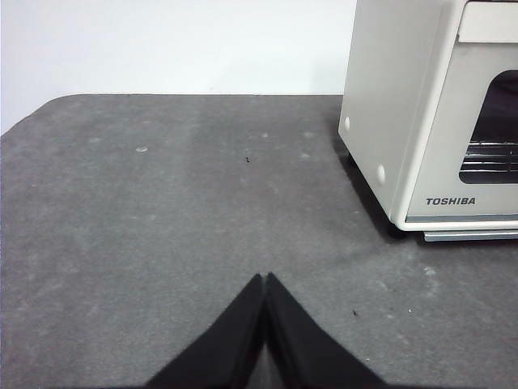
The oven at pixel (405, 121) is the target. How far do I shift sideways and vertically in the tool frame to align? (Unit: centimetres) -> 10.8 centimetres right and 2.4 centimetres up.
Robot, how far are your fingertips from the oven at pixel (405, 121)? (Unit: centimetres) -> 21.5 centimetres.
